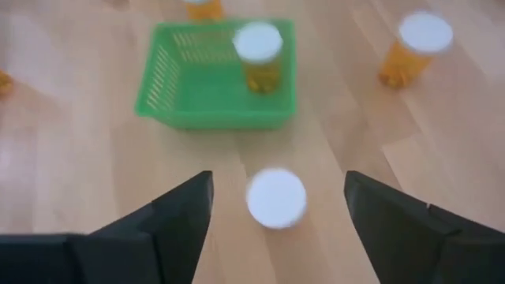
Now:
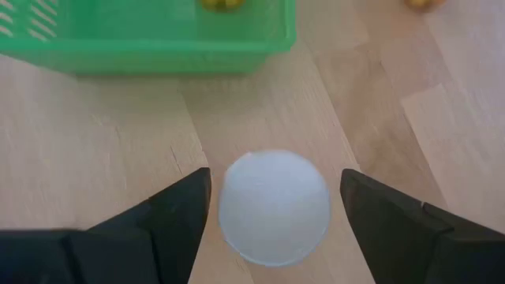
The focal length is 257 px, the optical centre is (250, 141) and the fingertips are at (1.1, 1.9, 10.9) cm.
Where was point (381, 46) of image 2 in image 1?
[367, 111]
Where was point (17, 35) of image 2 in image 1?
[158, 108]
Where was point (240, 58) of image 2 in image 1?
[267, 120]
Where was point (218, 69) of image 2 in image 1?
[257, 126]
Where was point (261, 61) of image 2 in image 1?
[282, 121]
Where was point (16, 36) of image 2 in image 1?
[157, 109]
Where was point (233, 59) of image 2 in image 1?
[263, 120]
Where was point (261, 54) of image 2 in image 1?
[281, 118]
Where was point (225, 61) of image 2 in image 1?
[259, 121]
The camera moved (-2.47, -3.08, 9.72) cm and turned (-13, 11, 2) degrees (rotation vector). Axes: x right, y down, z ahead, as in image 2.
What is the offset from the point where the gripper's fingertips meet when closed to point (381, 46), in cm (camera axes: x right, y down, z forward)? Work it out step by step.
Same point in image 1: (367, 111)
Lens distortion: small
Corrected for the turn = (367, 111) rotated by (13, -11, -2) degrees = (314, 50)
Parallax in x = 314 - 381 = -67 px
Pixels from centre = 314 - 250 = 64 px
Depth = (focal length * move right - pixels from centre * move ahead) / parallax = (257 * (-2.47) - 64 * 9.72) / (-67) = (-634.79 - 622.08) / (-67) = -1256.87 / (-67) = 18.8 cm
Right of the camera = (x - centre x) * depth / focal length = (381 - 250) * 18.8 / 257 = 9.6 cm
Down from the camera = (y - centre y) * depth / focal length = (46 - 141) * 18.8 / 257 = -6.9 cm
Offset = (right, down, depth) - fingertips = (9.6, -6.9, 18.8) - (1.1, 1.9, 10.9) = (8.5, -8.8, 7.9) cm
Would the fingertips close on that exact spot? no
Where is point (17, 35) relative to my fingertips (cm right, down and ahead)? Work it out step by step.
Same point in image 1: (158, 108)
Lens distortion: small
Corrected for the turn = (158, 108) rotated by (13, -11, -2) degrees = (87, 44)
Parallax in x = 87 - 17 = 70 px
Pixels from centre = 87 - 250 = -163 px
Depth = (focal length * move right - pixels from centre * move ahead) / parallax = (257 * (-2.47) - (-163) * 9.72) / 70 = (-634.79 - (-1584.36)) / 70 = 949.57 / 70 = 13.6 cm
Right of the camera ~ -12.5 cm
Down from the camera ~ -5.7 cm
Offset = (right, down, depth) - fingertips = (-12.5, -5.7, 13.6) - (1.1, 1.9, 10.9) = (-13.6, -7.6, 2.7) cm
Would the fingertips close on that exact spot? no
